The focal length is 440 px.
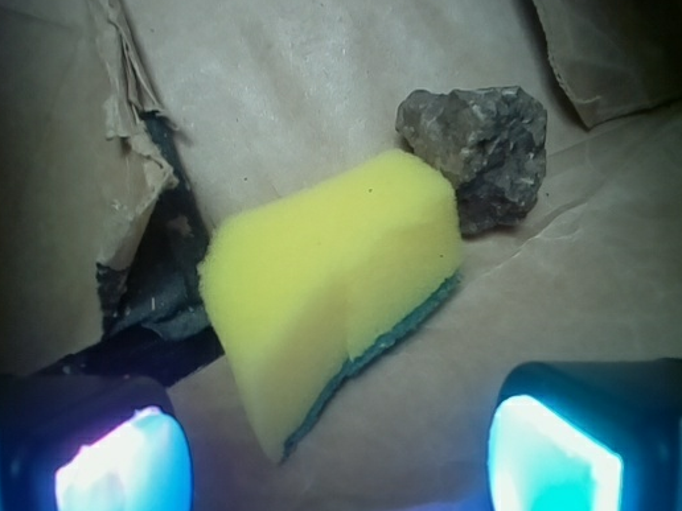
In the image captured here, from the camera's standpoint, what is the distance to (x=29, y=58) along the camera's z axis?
106 millimetres

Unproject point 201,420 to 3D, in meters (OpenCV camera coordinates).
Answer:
(-0.034, 0.041, 0.105)

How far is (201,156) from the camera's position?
0.360 ft

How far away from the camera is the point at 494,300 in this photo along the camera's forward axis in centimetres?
11.4

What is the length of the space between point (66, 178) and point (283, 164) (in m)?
0.06

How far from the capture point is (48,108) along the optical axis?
0.347 feet

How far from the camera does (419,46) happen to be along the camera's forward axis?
11.6 cm

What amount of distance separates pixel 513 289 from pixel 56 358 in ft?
0.39

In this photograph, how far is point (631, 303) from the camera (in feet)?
0.39

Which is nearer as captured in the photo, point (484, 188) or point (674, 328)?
point (484, 188)

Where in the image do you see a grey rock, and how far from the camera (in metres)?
(481,148), 0.091 metres

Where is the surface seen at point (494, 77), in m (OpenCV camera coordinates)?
(0.042, -0.048, 0.118)

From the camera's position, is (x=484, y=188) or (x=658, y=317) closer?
(x=484, y=188)

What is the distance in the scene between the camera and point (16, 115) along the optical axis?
105 mm

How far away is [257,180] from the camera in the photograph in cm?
11.1

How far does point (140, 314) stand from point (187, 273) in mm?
14

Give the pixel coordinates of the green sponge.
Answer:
(331, 293)

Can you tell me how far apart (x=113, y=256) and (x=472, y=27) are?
0.11m
